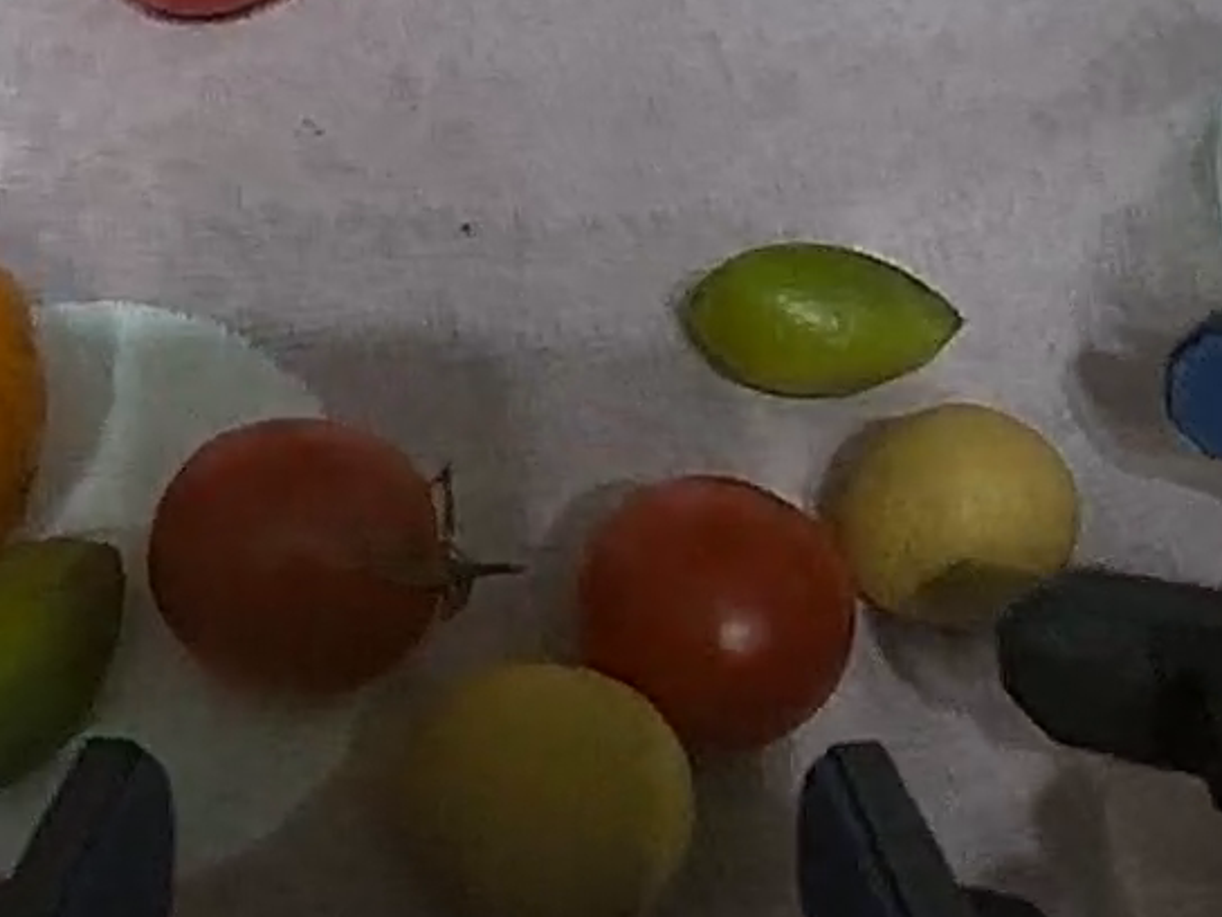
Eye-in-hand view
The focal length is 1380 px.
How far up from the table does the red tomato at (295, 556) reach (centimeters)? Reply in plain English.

Its top is 2.0 centimeters up.

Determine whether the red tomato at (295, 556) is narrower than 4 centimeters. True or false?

True

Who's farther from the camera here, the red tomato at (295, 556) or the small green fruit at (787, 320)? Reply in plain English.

The small green fruit, I'd say.

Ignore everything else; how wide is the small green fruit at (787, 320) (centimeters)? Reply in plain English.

I'd say 1.8 centimeters.

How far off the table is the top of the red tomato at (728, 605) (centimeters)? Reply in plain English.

Its top is 2.1 centimeters up.

